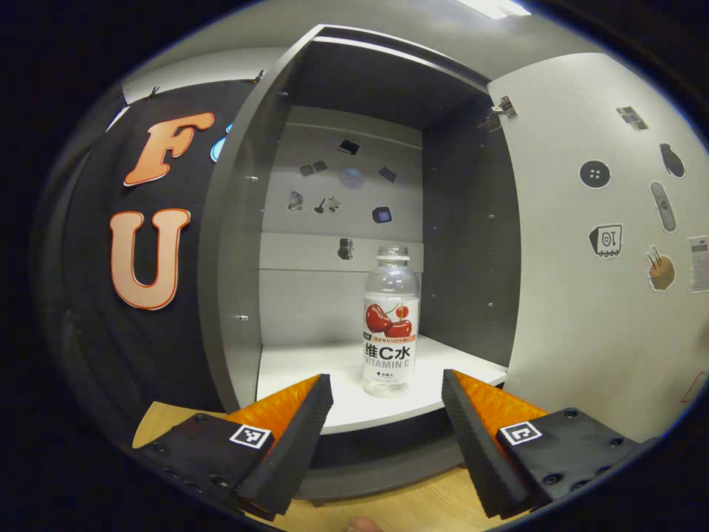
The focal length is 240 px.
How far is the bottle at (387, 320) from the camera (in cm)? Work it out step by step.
True span: about 6.0 cm
Edge pixels: (364, 320), (417, 322)
Apparent span = sqrt((417 - 364)^2 + (322 - 320)^2) = 53 px
Distance = focal length * true span / apparent span = 240 * 6.0 / 53 = 27.2 cm
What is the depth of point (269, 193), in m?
0.425
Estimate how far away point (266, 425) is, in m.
0.077
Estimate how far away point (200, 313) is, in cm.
12.1
